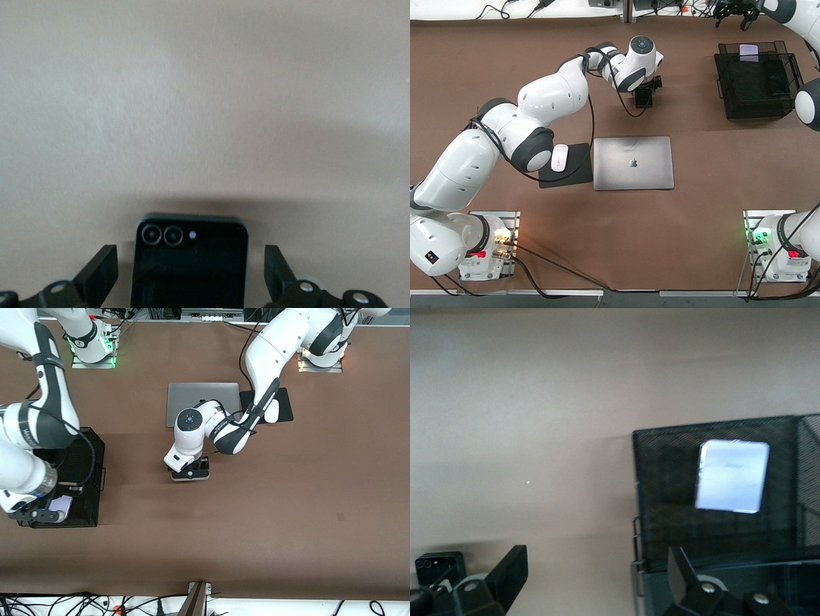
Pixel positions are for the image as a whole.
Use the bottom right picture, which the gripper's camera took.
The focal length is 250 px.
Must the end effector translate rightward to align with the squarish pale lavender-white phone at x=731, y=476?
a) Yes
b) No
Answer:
a
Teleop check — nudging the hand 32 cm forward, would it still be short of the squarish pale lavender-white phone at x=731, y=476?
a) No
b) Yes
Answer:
a
